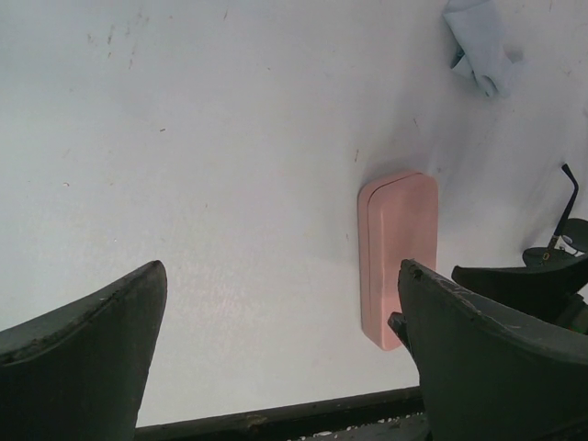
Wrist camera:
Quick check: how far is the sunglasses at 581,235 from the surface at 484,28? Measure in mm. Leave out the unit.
338
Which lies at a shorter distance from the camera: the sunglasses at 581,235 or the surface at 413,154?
surface at 413,154
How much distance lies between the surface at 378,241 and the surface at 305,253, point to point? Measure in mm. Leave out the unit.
60
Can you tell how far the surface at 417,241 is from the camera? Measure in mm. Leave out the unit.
340
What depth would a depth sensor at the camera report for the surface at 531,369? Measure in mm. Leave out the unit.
69
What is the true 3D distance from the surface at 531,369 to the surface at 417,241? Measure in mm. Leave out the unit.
279
